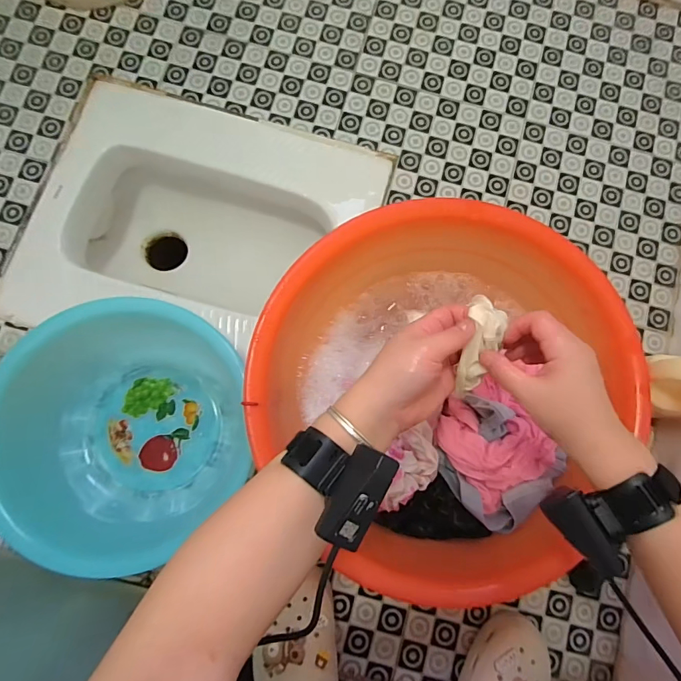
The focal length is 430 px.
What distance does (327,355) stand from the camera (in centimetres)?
64.2

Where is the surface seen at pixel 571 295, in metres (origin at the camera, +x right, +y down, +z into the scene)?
(0.324, -0.063, 0.563)

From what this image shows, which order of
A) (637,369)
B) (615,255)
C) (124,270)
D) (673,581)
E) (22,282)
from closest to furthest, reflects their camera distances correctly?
(673,581) → (637,369) → (615,255) → (22,282) → (124,270)

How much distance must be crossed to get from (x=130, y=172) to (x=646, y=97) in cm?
91.5

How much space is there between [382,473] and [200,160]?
65.0 cm

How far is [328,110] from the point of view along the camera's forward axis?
74.6 centimetres

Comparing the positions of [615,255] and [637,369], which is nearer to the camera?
[637,369]

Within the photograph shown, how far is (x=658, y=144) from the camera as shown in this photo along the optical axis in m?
0.701

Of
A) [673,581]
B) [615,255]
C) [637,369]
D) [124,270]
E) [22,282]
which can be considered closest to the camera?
[673,581]

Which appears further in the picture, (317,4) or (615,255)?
(317,4)

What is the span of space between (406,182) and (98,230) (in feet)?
1.778

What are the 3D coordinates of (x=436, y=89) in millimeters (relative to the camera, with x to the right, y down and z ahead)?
(173, -431, 739)

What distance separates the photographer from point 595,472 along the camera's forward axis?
0.310 m

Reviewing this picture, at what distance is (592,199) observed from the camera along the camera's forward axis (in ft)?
2.239

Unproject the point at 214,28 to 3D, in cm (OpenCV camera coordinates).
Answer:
(-20.7, -53.6, 78.9)

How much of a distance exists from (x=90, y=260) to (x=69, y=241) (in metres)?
0.054

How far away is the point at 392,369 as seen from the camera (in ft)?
1.157

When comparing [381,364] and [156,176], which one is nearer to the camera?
[381,364]

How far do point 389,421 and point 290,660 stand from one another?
36.8cm

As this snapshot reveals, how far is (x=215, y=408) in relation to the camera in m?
0.666

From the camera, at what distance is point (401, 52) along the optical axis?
0.756 m

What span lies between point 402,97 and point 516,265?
1.220 feet

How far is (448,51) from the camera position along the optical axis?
0.751 metres
